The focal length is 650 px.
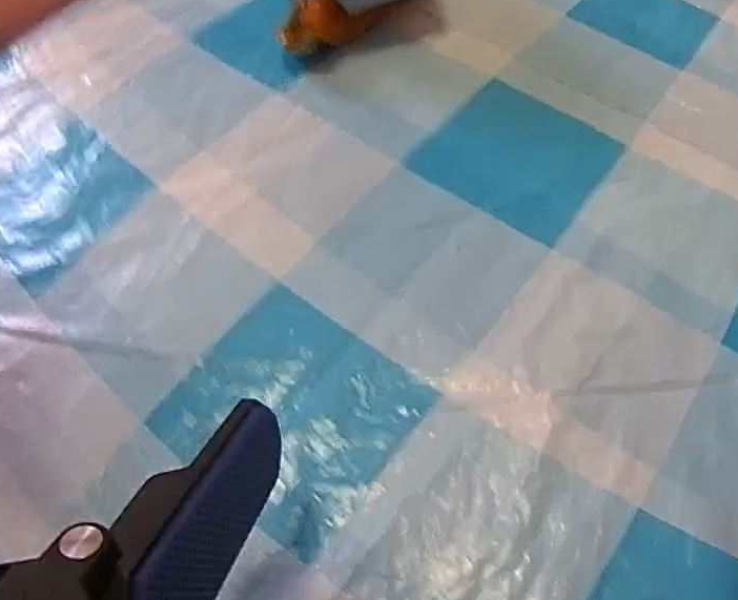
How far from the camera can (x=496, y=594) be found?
0.436 feet

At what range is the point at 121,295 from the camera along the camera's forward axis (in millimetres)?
180

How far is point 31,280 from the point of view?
184mm

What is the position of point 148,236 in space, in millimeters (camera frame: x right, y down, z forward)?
(-68, -17, 190)

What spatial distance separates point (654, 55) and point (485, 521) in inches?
7.52

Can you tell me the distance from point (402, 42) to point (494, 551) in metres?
0.182

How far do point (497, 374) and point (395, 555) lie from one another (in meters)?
0.053

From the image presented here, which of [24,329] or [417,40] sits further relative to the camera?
[417,40]

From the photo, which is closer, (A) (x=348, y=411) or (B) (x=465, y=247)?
(A) (x=348, y=411)

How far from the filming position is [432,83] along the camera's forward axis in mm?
220

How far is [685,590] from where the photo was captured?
0.127 m

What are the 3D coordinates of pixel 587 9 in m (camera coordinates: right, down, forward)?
(0.088, -0.122, 0.241)

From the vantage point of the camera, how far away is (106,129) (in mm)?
216

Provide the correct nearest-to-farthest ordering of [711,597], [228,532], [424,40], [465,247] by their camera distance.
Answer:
1. [228,532]
2. [711,597]
3. [465,247]
4. [424,40]

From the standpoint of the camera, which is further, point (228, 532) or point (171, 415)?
point (171, 415)

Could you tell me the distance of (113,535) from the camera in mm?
83

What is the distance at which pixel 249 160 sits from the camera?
8.05 inches

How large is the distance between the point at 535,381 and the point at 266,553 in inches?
3.12

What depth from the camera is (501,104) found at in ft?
0.698

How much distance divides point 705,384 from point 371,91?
14.6 cm

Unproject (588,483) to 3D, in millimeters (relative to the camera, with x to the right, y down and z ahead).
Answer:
(50, 45, 144)

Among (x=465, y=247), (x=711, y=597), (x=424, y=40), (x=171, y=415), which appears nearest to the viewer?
(x=711, y=597)
